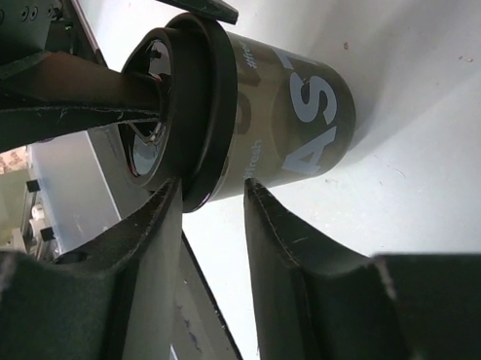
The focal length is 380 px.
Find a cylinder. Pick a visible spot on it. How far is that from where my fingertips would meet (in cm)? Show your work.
Where the fingertips would meet: at (213, 183), depth ≈ 14.9 cm
Cylinder: at (261, 111), depth ≈ 15.1 cm
Ahead = object depth - fingertip depth = 15.1 - 14.9 = 0.2 cm
Right of the fingertips ≈ 1.9 cm
Down from the fingertips ≈ -2.8 cm
Total distance = sqrt(ahead^2 + right^2 + down^2) = sqrt(0.2^2 + 1.9^2 + (-2.8)^2) = 3.4 cm
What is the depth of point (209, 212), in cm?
33.9
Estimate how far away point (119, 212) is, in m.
0.497
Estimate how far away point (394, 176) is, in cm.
19.7
